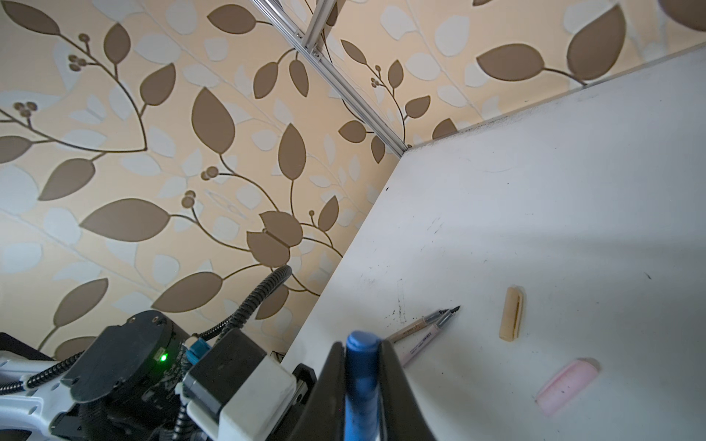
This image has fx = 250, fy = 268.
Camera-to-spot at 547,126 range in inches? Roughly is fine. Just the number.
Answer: 16
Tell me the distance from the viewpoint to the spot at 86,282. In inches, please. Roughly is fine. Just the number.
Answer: 21
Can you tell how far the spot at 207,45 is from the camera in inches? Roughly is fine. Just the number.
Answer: 25
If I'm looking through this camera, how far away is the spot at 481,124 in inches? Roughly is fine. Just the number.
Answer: 24
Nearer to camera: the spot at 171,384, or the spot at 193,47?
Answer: spot at 171,384
